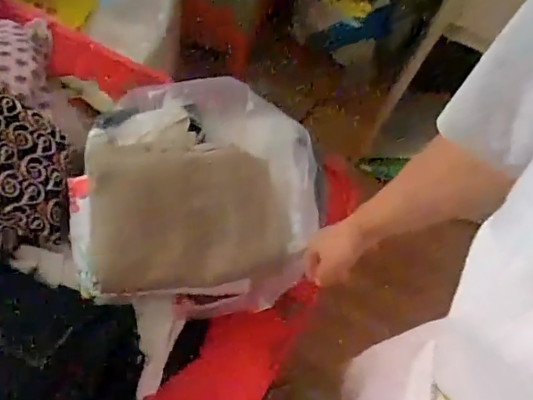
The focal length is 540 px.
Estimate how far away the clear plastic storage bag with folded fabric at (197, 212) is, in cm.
83.0
